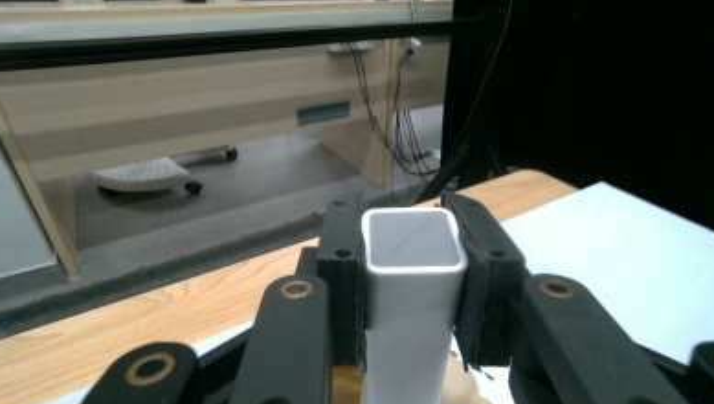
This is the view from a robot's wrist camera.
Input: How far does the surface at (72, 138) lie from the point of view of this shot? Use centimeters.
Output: 107.9
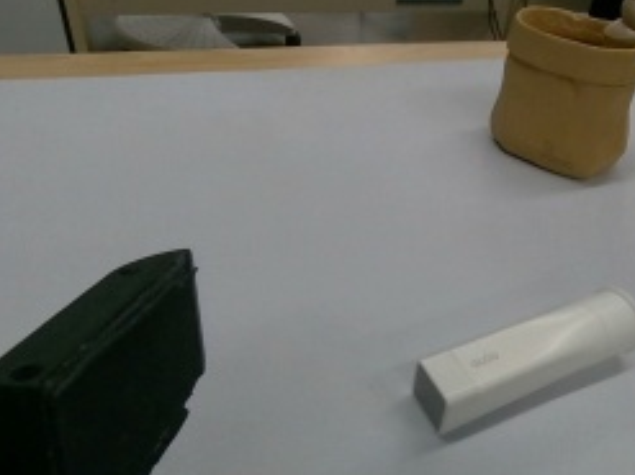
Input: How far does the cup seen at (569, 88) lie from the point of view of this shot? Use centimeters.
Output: 28.5
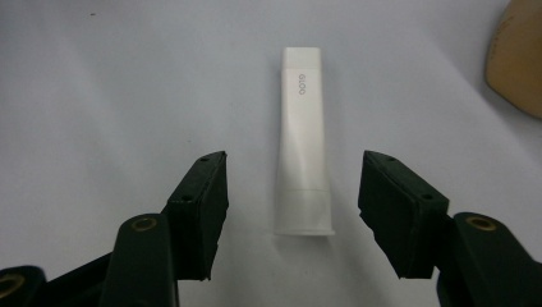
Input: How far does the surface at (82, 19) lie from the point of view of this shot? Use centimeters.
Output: 16.1
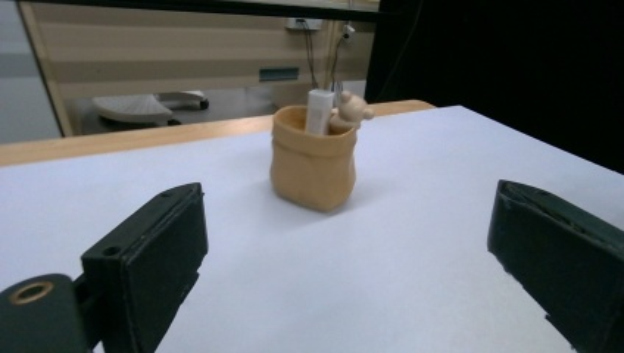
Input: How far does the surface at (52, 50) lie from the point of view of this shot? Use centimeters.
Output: 106.9
